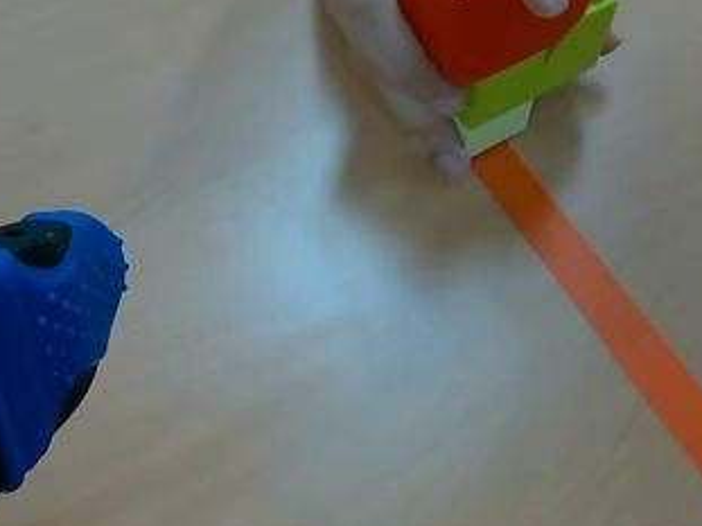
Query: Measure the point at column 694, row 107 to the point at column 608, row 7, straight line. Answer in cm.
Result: 7.5 cm
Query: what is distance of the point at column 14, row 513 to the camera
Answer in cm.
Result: 29.2 cm
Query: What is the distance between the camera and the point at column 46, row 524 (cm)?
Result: 29.1 cm
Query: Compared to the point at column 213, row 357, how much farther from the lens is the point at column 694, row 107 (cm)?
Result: 4.9 cm
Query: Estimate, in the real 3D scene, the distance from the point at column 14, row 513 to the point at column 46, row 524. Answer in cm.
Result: 1.1 cm
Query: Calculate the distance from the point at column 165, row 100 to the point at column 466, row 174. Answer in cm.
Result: 12.5 cm
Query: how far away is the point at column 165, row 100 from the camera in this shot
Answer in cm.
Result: 36.2 cm
